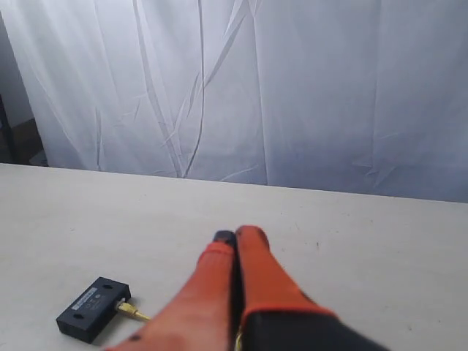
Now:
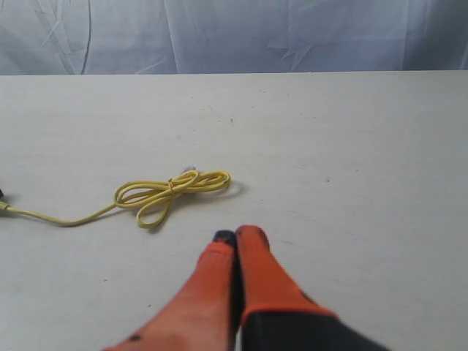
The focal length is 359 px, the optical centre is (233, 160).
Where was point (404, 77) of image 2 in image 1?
out of view
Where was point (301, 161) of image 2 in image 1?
[383, 301]
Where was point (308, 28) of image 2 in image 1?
[393, 152]
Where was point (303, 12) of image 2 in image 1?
[387, 138]
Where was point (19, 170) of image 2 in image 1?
[142, 272]
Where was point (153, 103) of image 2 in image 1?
[248, 216]
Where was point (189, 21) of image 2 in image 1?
[281, 138]
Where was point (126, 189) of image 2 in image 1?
hidden
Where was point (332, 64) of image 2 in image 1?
[416, 184]
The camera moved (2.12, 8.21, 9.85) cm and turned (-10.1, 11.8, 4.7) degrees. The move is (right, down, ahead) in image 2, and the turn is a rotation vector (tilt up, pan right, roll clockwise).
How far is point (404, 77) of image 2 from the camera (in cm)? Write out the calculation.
Match in image 1: out of view, so can't triangulate
Depth by eye ≈ 61.4 cm
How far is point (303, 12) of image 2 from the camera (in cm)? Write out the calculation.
Match in image 1: (387, 138)
Lens distortion: small
With the camera's turn undone = (387, 138) rotated by (10.1, -11.8, -4.7) degrees = (304, 67)
Shift in y = 67 - 12 = 55 px
Pixels from centre = 67 - 160 = -93 px
Depth = (focal length · move down - pixels from centre · move ahead) / shift = (359 · 8.21 - (-93) · 9.85) / 55 = (2947.39 - (-916.05)) / 55 = 3863.44 / 55 = 70.2 cm
